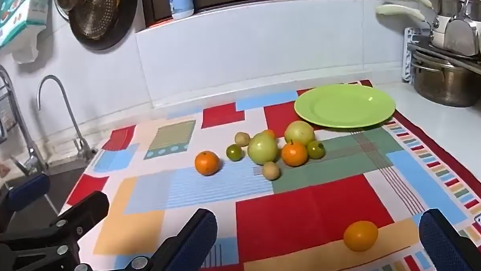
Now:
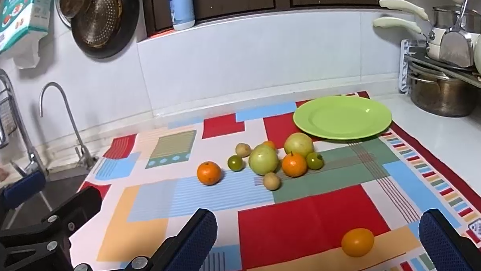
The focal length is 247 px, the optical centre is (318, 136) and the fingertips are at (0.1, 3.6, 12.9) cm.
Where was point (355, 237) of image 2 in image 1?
[358, 230]
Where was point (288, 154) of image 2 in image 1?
[288, 143]
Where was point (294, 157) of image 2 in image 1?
[294, 146]
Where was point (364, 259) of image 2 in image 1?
[367, 253]
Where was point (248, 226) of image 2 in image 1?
[246, 218]
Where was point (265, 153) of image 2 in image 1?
[264, 142]
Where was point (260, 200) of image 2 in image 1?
[259, 190]
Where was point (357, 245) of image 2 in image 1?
[359, 238]
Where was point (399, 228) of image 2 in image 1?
[403, 220]
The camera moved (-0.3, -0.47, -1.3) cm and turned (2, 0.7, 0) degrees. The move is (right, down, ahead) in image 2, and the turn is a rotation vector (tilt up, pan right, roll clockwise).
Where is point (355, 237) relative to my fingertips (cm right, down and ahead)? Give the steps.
In image 1: (358, 230)
Lens distortion: small
With the camera's turn undone = (358, 230) rotated by (-2, -0.7, 0) degrees = (355, 240)
Parallax in y = 240 - 237 = 3 px, too small to triangulate
Depth by eye ≈ 25.4 cm
Right of the camera ≈ 4.1 cm
Down from the camera ≈ 11.1 cm
Offset = (right, down, depth) - fingertips = (4.1, 11.1, 25.4) - (0.1, 3.6, 12.9) = (4.0, 7.5, 12.5) cm
Between the fingers? no
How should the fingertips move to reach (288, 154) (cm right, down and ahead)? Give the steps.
In image 1: (288, 143)
Lens distortion: small
With the camera's turn undone = (288, 143) rotated by (-2, -0.7, 0) degrees = (285, 152)
Parallax in x = 285 - 288 = -3 px, too small to triangulate
Depth by eye ≈ 39.4 cm
Right of the camera = (x - centre x) × depth / focal length = (288 - 318) × 39.4 / 247 = -4.8 cm
Down from the camera = (y - centre y) × depth / focal length = (154 - 136) × 39.4 / 247 = 2.9 cm
Offset = (right, down, depth) - fingertips = (-4.8, 2.9, 39.4) - (0.1, 3.6, 12.9) = (-4.9, -0.7, 26.5) cm
Between the fingers? no
